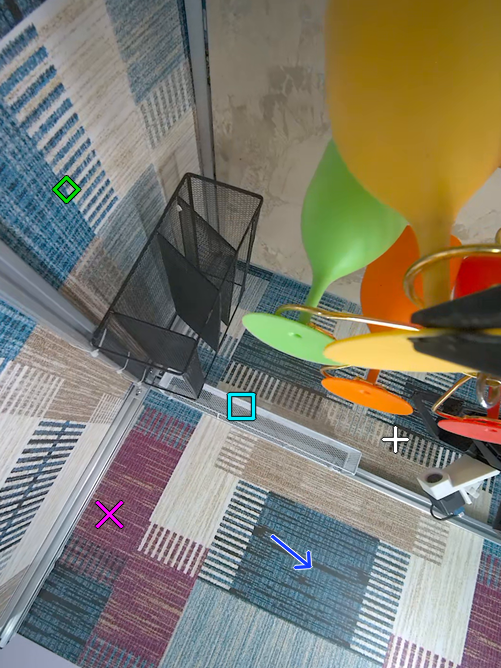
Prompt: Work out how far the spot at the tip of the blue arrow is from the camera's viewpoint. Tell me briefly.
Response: I'd estimate 0.706 meters.

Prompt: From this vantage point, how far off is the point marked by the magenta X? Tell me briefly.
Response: 0.721 meters.

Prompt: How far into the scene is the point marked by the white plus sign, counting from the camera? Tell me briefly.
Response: Roughly 0.805 meters from the viewpoint.

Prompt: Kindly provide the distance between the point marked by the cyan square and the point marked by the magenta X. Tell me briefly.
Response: Close to 0.370 meters.

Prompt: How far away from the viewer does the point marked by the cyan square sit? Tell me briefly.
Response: Looks like 0.732 meters.

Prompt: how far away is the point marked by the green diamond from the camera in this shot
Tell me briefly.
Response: About 0.360 meters from the camera.

